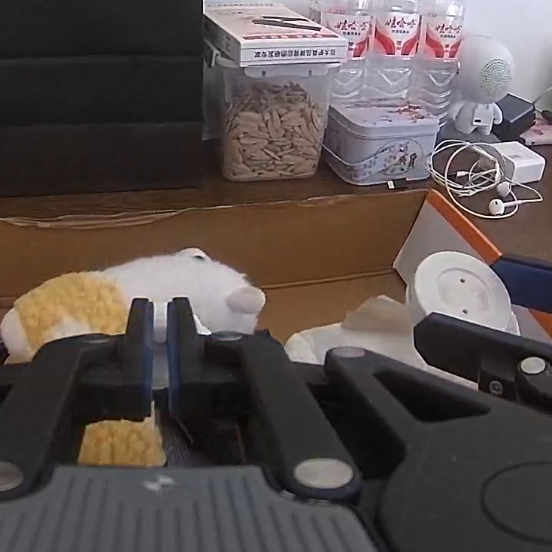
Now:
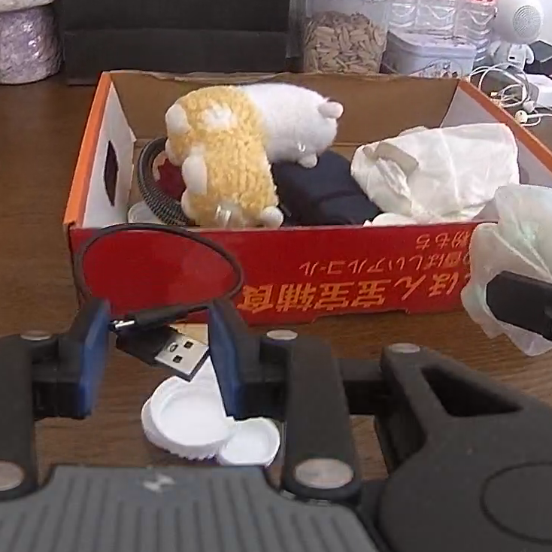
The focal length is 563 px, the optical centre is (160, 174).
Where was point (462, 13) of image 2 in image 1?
[419, 73]
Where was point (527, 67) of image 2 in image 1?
[495, 129]
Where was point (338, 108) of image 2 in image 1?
[257, 299]
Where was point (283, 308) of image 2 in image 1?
out of view
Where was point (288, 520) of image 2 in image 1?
on the gripper
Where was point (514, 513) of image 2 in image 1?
on the gripper
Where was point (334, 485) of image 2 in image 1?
on the gripper
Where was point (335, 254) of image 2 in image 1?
out of view
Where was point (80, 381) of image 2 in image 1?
on the gripper
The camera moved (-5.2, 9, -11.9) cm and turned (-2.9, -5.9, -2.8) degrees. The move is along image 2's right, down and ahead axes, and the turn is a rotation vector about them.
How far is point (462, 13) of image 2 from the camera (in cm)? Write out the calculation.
Match in image 1: (419, 73)
Lens distortion: too large to triangulate
Estimated depth: about 65.3 cm
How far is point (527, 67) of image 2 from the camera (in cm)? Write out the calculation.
Match in image 1: (495, 129)
Lens distortion: too large to triangulate
Estimated depth: about 68.5 cm
